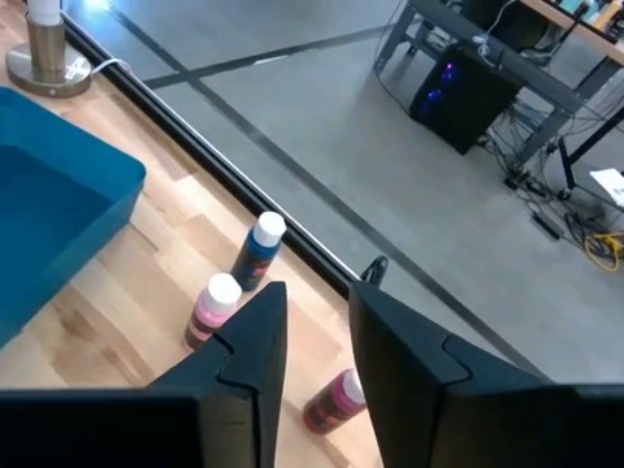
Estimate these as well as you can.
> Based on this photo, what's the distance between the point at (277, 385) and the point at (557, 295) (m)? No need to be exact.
2.43 meters or so.
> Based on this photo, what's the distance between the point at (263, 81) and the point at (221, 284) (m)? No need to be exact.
2.23 meters or so.
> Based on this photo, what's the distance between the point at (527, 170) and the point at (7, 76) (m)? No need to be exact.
2.84 meters or so.
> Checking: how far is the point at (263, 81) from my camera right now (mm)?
2362 millimeters.
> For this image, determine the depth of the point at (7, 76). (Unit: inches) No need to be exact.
Depth: 20 inches.
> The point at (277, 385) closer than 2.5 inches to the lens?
no
